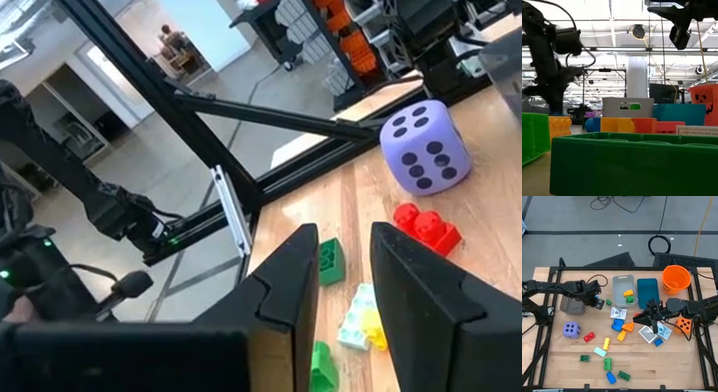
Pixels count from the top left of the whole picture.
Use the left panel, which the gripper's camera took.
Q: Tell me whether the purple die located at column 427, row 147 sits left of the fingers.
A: no
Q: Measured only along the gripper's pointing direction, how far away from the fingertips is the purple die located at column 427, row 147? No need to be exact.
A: ~0.31 m
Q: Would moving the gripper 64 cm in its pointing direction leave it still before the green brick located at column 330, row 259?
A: no
